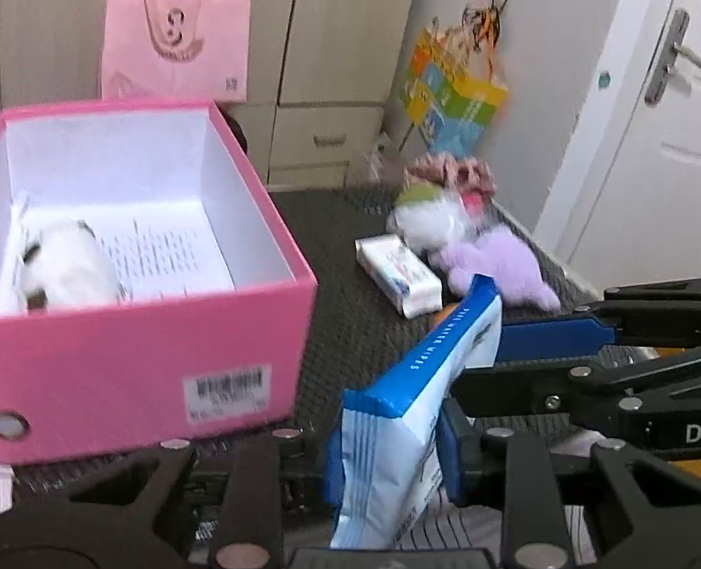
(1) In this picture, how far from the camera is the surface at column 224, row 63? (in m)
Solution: 0.99
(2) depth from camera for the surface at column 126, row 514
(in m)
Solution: 0.07
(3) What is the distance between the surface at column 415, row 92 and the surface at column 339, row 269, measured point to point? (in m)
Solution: 0.84
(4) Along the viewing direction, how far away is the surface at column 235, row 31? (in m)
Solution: 0.98
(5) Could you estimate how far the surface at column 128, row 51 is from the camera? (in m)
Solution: 0.89
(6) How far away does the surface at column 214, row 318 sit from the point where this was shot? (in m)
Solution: 0.24
